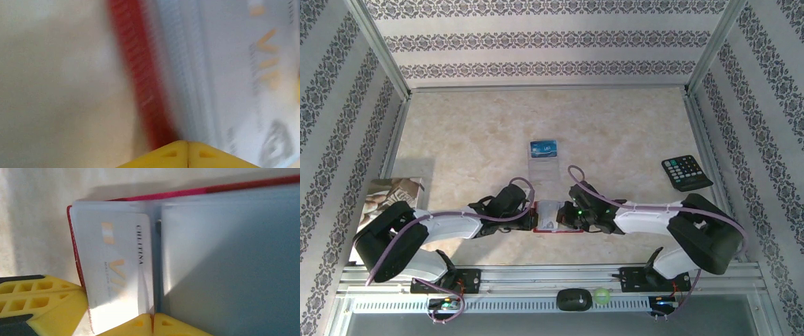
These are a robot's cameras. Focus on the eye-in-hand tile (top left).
For the arm to point straight at the silver card seen at (254, 74), its up/down shift in the gripper's own frame is 0.9 inches up.
In the wrist camera view, aligning the jaws with the red wallet seen at (130, 50) takes a move of 0.8 inches left and 1.5 inches up.
The fingertips would draw level with the red wallet seen at (130, 50) after a forward move of 0.4 inches.
In the pointing direction, the distance still to close between the jaws and the silver card seen at (254, 74) is 0.8 inches.
